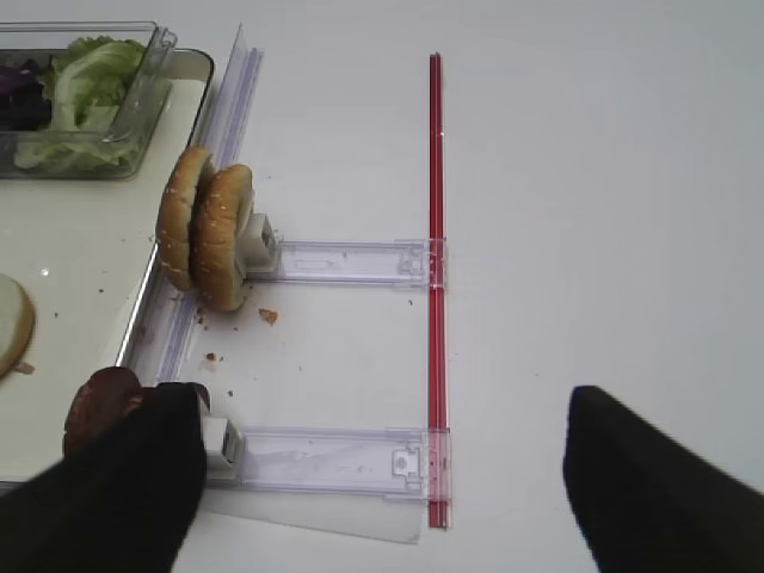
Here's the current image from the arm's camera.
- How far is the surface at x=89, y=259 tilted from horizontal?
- 0°
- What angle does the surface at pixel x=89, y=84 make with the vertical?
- 28°
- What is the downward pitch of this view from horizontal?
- 57°
